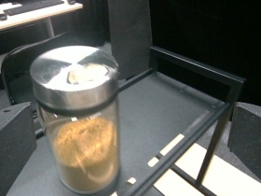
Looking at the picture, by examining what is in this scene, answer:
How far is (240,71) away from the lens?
107.6 centimetres

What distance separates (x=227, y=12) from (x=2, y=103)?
71.21 inches

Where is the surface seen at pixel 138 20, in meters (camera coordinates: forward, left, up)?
(1.354, -0.051, 0.518)

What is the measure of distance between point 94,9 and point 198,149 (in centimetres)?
213.5

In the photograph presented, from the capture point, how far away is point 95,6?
224.9 centimetres

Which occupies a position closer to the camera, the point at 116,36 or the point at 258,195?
the point at 258,195

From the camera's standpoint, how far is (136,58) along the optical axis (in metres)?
1.500

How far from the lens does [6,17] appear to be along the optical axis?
1.476m

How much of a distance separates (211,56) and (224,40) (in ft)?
0.364

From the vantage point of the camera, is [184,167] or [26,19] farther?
[26,19]

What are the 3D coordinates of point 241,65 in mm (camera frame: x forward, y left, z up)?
(1059, -557, 167)

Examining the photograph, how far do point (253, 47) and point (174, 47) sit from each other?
445 millimetres

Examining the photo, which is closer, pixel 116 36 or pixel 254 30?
pixel 254 30

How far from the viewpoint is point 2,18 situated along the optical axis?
1450mm

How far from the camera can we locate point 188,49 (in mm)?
1246

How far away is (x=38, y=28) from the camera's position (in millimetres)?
2065

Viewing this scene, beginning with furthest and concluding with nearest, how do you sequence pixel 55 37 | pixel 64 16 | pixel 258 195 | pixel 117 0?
pixel 64 16 > pixel 117 0 > pixel 55 37 > pixel 258 195

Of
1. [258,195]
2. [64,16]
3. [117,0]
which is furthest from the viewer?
[64,16]

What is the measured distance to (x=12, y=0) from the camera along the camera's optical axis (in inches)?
70.00

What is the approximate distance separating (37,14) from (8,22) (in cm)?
24.2

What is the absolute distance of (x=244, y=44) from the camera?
100.9 cm

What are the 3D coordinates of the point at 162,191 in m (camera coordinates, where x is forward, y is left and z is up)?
(0.477, -0.073, -0.214)

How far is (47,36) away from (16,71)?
1.411 metres
